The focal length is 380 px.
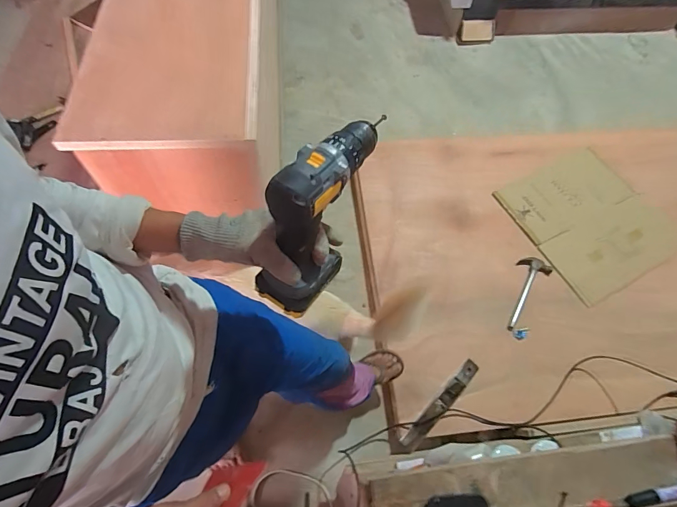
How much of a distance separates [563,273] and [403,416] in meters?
0.828

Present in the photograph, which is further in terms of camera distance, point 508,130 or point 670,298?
point 508,130

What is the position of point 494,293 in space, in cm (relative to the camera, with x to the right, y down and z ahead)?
(56.5, 14.4, 138.7)

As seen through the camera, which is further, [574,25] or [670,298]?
[574,25]

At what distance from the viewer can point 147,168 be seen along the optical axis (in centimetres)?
73.5

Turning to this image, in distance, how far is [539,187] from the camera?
5.221 feet

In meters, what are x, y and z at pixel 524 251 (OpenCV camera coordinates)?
(0.718, -0.008, 1.472)

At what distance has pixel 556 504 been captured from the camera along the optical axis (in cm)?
49.8

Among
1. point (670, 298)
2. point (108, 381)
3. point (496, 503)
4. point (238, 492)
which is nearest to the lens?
point (108, 381)

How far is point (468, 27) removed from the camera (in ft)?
6.785

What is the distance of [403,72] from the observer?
206.6cm

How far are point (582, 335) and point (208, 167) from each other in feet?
4.386

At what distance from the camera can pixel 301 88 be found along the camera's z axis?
204.6cm

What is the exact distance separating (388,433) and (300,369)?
0.692 m

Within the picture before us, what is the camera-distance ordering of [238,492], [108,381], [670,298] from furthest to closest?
[670,298] > [238,492] > [108,381]

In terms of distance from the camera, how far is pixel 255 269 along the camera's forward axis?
39.18 inches

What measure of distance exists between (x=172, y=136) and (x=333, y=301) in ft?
1.673

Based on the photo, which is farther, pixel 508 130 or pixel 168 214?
pixel 508 130

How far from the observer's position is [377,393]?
1258 mm

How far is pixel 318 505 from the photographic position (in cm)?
112.9

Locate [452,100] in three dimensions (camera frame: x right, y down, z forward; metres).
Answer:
(0.603, -0.807, 2.022)

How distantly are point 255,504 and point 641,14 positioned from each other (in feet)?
9.432

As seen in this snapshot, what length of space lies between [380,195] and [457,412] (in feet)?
2.822
